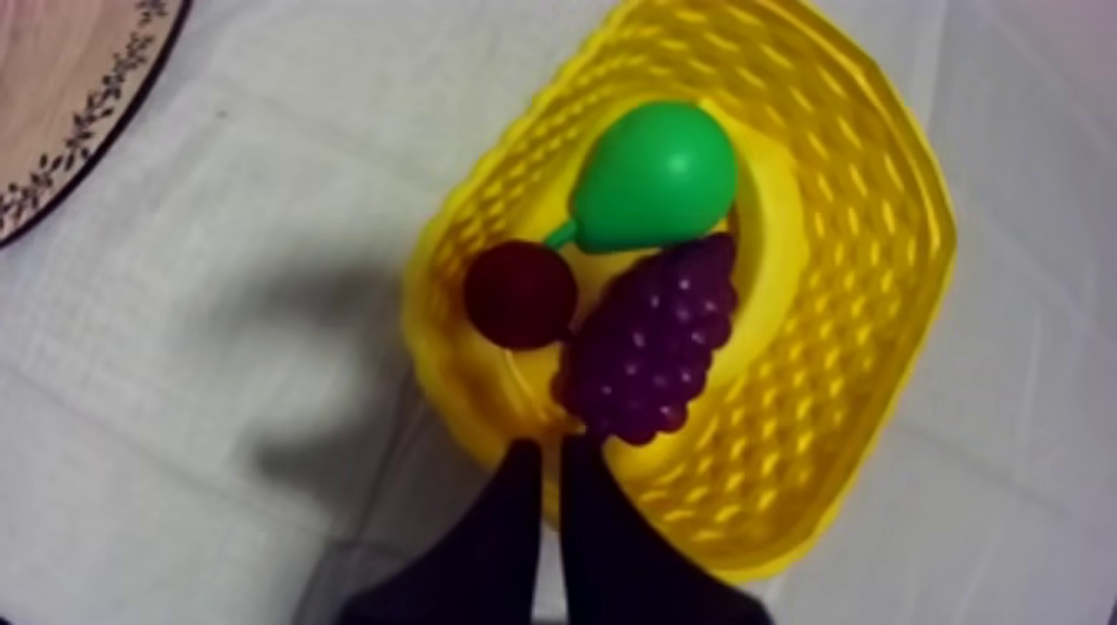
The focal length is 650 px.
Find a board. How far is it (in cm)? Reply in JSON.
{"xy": [68, 85], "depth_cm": 23.0}
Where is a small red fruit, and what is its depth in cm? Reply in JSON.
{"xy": [521, 295], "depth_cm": 25.5}
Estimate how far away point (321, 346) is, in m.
0.27
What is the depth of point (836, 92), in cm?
25.8
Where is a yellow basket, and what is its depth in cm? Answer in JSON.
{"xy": [863, 333], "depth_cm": 27.0}
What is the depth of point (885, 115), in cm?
24.8
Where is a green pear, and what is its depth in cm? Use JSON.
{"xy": [654, 177], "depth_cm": 25.6}
